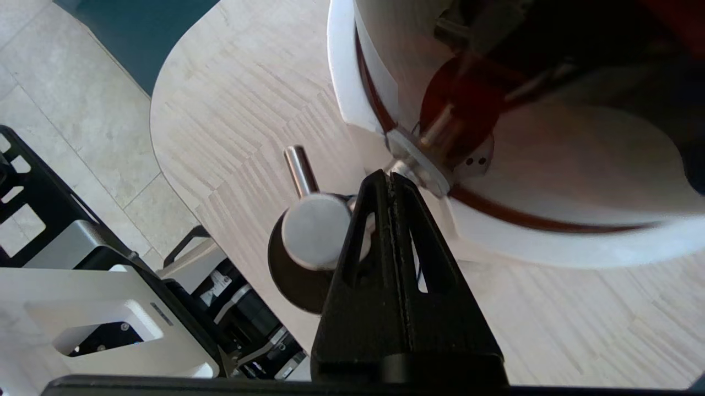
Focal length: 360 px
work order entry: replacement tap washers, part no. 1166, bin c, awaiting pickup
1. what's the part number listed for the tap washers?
part no. 1166
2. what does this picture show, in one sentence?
it shows a black gripper with its fingertips near a metal fitting on a large glossy container, on a pale wood-look table.
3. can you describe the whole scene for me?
a black two-fingered gripper reaches over a light wood-patterned table with a rounded edge, its tips close to a small metal fitting on a big shiny container. next to the fingers there's a round silvery knob-like part with a metal stem, sitting over a dark round base. on the left, some white and black machinery stands over a pale tiled floor.
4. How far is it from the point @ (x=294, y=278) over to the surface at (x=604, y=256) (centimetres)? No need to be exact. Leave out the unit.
15
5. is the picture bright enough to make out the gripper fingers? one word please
yes
